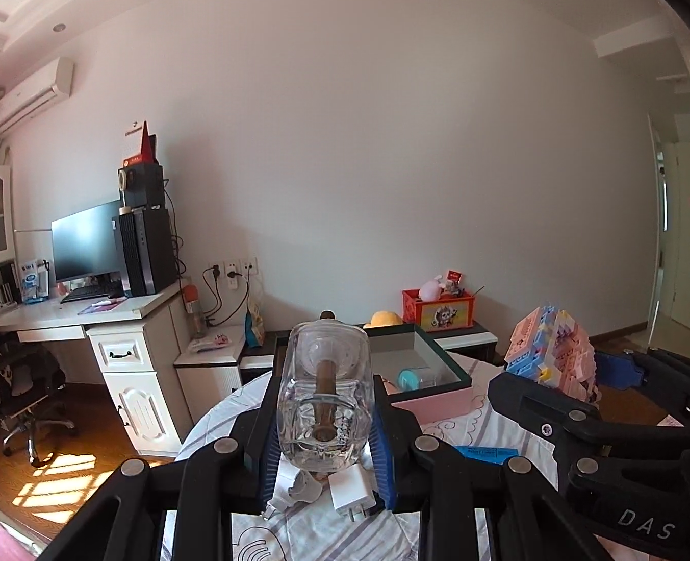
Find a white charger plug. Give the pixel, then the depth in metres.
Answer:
(351, 491), 0.262 metres

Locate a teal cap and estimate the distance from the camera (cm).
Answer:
[412, 378], 43.2 cm

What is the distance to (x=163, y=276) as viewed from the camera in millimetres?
1252

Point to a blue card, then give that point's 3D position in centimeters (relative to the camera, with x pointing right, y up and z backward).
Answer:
(484,452), at (17.2, -20.1, -30.9)

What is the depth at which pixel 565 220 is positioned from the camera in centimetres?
169.7

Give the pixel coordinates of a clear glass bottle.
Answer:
(323, 391)

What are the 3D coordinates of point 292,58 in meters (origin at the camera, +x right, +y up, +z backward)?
(-0.248, 1.174, -1.338)

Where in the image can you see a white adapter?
(301, 482)

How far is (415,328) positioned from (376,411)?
54.3cm

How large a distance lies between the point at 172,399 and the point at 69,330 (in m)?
0.552

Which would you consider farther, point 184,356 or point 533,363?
point 184,356

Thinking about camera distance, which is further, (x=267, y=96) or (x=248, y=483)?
(x=267, y=96)

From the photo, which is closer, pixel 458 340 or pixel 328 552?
pixel 328 552

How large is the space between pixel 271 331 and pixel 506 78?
2.097m

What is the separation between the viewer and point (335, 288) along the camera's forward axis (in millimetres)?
1597

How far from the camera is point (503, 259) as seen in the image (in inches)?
66.40

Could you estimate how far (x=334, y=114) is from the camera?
1.430 meters

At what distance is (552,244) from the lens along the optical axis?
171.4cm

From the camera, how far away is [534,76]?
148.8 centimetres

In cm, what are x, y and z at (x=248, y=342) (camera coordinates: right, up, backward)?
(-45.4, -29.0, -140.6)

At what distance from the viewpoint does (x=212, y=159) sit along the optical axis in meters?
1.391

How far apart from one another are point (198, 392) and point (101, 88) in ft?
6.137
